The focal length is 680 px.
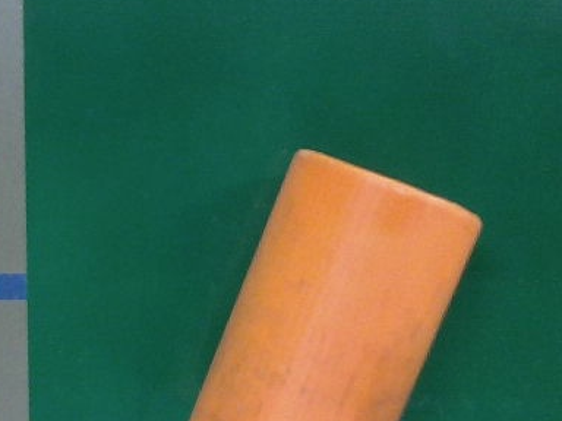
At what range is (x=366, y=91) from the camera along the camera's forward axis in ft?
0.577

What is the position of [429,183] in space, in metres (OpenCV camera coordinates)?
(0.038, -0.007, 0.179)

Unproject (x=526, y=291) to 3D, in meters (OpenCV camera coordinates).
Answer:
(0.064, 0.021, 0.184)

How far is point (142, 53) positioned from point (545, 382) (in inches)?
5.40

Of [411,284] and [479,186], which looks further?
[479,186]

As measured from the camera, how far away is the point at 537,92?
178 mm

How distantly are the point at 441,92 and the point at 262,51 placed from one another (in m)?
0.047

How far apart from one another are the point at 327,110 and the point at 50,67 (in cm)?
7.2

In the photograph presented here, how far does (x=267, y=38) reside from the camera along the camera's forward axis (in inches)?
6.80

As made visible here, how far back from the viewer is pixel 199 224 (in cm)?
17.7

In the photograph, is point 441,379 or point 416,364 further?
point 441,379

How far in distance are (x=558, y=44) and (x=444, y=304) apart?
74mm

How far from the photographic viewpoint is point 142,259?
0.579 ft

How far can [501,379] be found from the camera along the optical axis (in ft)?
0.610

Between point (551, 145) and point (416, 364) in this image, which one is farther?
point (551, 145)

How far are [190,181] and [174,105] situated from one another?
2.0cm

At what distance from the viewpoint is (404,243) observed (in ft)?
0.471

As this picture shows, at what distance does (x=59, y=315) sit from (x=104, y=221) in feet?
0.093

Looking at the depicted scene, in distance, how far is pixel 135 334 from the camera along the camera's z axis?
179 millimetres

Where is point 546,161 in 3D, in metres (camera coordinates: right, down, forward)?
(0.068, -0.013, 0.181)

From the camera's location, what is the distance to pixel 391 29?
0.573 feet
